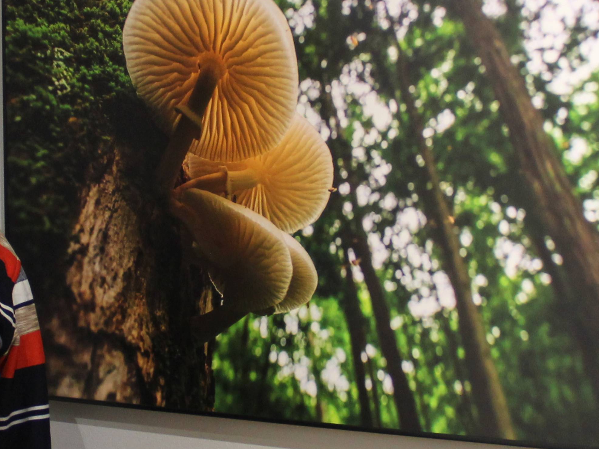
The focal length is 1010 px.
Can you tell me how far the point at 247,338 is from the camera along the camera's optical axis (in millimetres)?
1397

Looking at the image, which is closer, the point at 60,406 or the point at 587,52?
the point at 587,52

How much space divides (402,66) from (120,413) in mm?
674

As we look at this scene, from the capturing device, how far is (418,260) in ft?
4.20

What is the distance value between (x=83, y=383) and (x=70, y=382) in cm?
3

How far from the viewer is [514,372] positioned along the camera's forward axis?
124 centimetres

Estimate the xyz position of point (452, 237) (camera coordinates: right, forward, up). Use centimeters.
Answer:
(17, 126, -1)

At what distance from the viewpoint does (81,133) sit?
1.52 metres

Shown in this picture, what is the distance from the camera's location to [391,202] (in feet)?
4.24

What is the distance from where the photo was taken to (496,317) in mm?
1238

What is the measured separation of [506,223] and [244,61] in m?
0.41

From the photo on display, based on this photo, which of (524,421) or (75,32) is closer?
(524,421)

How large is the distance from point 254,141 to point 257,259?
0.52ft

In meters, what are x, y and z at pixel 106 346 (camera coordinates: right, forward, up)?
(-0.29, 1.51, -0.18)

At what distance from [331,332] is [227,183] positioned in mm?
245

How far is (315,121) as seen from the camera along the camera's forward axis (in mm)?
1341

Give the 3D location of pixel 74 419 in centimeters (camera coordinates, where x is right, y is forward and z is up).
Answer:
(-35, 158, -31)

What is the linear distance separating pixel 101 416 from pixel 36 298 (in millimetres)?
210

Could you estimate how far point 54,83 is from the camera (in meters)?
1.54

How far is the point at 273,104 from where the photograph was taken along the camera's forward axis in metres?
1.37
